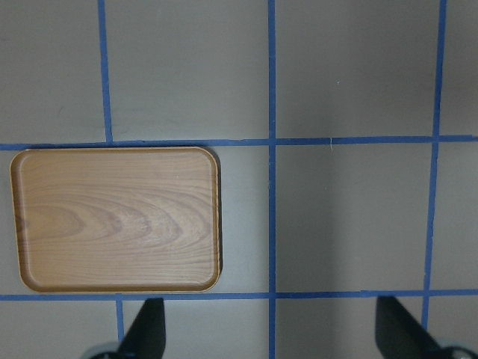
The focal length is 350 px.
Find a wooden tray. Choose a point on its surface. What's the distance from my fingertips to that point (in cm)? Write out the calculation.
Where the fingertips would meet: at (267, 304), depth: about 16.0 cm
Wooden tray: at (112, 220), depth: about 52.8 cm
Forward = object depth - fingertip depth = 52.8 - 16.0 = 36.8 cm
Right of the fingertips: about -21.0 cm
Down from the fingertips: about 0.5 cm
Total distance = sqrt(forward^2 + right^2 + down^2) = sqrt(36.8^2 + (-21.0)^2 + 0.5^2) = 42.4 cm
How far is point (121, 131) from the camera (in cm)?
51.2
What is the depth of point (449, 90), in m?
0.502
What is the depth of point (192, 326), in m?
0.550
